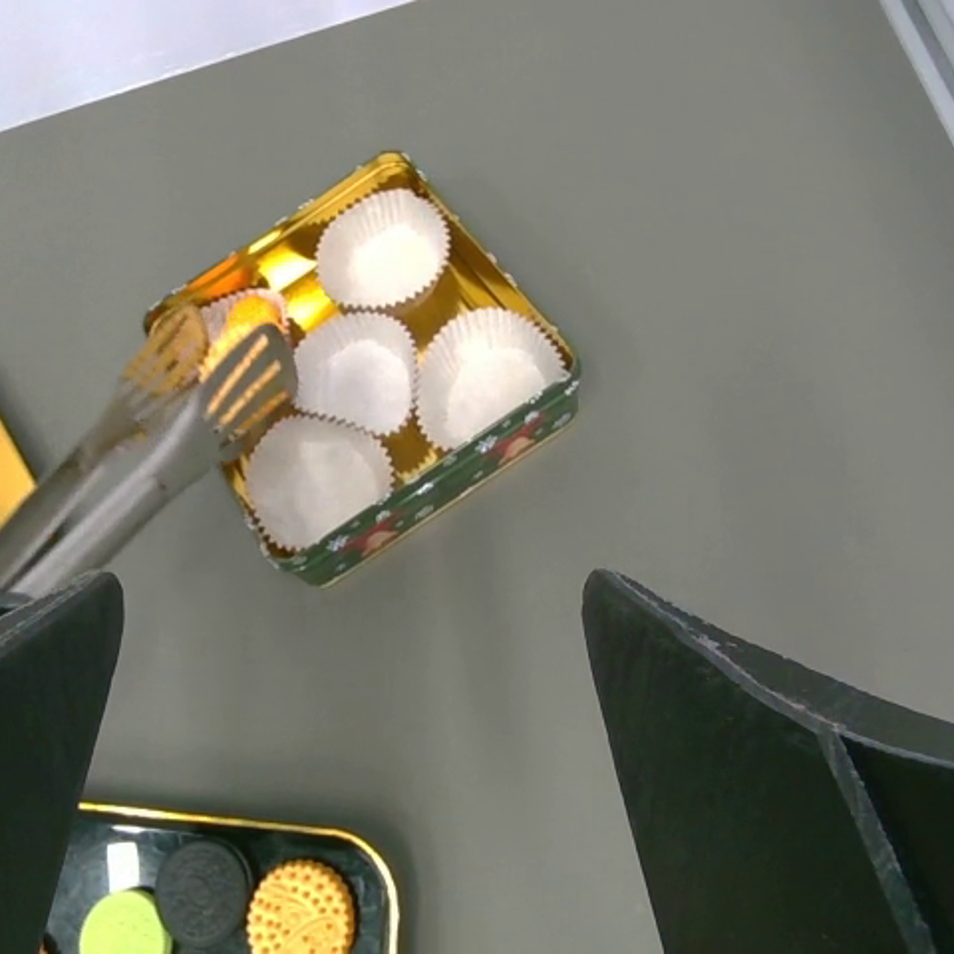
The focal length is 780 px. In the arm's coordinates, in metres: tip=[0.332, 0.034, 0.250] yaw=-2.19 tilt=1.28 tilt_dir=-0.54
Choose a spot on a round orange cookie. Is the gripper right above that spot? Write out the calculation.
Round orange cookie: pixel (301, 905)
Where the gripper would land: (482, 718)
Error right in the picture ≈ -0.080 m
Error up in the picture ≈ -0.077 m
Picture right, in the arm's axes = (cos(yaw), sin(yaw)) = (cos(-2.19), sin(-2.19)) = (-0.580, -0.814)
Picture up, in the arm's axes = (-sin(yaw), cos(yaw)) = (0.814, -0.580)
Move = error right × picture right + error up × picture up = -0.080 × (-0.580, -0.814) + (-0.077) × (0.814, -0.580) = (-0.016, 0.110) m
Target = tip + move = (0.332, 0.034) + (-0.016, 0.110) = (0.316, 0.144) m
Distance to move = √((-0.016)² + 0.110²) = 0.111 m
Lined up (within 0.02 m)? 0.111 ≥ 0.02, so no
